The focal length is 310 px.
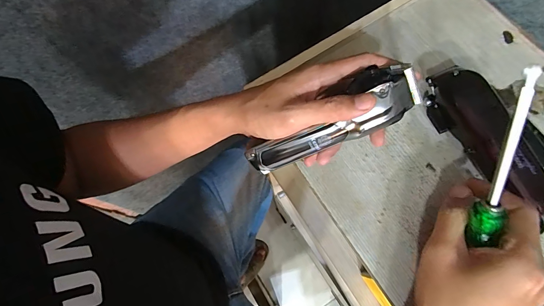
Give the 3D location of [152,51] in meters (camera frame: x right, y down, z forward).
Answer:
(-0.209, -0.178, 0.549)

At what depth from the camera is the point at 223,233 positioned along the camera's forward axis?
2.005 ft

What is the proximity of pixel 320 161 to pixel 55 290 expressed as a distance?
0.761 feet

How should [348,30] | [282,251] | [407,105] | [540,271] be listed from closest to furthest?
[540,271] → [407,105] → [348,30] → [282,251]

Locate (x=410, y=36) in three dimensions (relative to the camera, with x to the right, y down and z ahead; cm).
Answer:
(16.3, -13.8, 36.8)

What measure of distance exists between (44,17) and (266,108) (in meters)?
0.34

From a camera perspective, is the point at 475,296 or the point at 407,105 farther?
the point at 407,105

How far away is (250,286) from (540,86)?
92.1 centimetres

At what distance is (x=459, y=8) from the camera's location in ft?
1.23

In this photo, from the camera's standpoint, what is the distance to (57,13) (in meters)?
0.41

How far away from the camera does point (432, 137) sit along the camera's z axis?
329mm

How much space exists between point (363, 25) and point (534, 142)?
21.4 centimetres

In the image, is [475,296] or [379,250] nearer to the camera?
[475,296]

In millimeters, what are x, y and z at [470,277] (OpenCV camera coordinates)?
(142, 88, 223)

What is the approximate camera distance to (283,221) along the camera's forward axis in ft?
3.94

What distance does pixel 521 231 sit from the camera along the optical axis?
22.4 centimetres

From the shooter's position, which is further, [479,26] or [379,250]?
[479,26]

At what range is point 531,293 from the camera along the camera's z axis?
0.21m

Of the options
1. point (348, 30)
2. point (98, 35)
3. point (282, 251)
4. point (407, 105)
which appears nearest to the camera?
point (407, 105)

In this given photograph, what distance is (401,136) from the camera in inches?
13.09

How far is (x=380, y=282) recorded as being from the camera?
0.942 feet

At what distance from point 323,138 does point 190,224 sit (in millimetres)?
396

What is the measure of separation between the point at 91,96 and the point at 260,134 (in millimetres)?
406
